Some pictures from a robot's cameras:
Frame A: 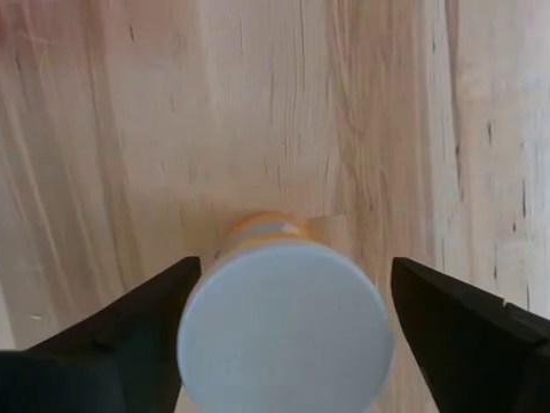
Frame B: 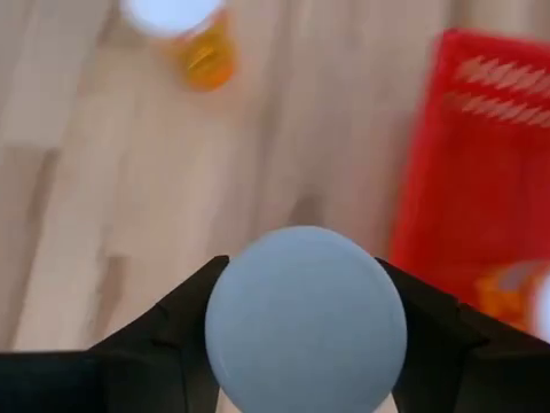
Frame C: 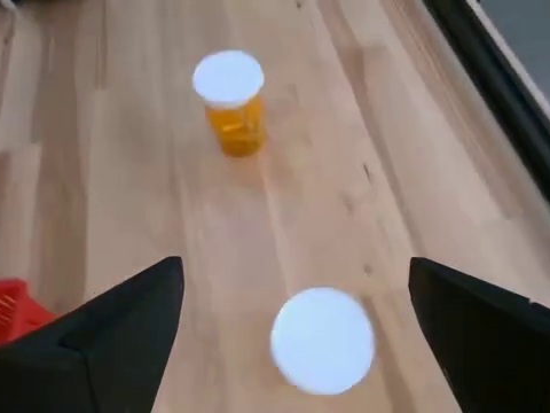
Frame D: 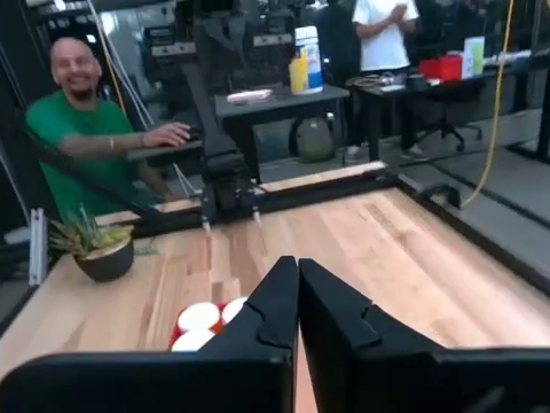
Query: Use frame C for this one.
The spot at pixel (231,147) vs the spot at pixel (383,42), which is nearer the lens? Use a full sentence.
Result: When the spot at pixel (231,147) and the spot at pixel (383,42) are compared by distance to the camera, the closer is the spot at pixel (231,147).
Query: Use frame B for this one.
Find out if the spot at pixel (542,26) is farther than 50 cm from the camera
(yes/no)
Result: No
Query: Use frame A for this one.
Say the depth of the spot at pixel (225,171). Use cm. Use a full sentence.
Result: From the lens, the spot at pixel (225,171) is about 13.7 cm away.
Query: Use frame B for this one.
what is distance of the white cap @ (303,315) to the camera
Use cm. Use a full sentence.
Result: From the lens, the white cap @ (303,315) is about 6.7 cm away.
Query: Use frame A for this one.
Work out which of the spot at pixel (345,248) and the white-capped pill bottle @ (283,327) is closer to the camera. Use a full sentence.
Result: From the camera's viewpoint, the closer of the spot at pixel (345,248) and the white-capped pill bottle @ (283,327) is the white-capped pill bottle @ (283,327).
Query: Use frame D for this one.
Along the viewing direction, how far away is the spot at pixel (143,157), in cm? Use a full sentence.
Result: The spot at pixel (143,157) sits 125.7 cm from the camera.
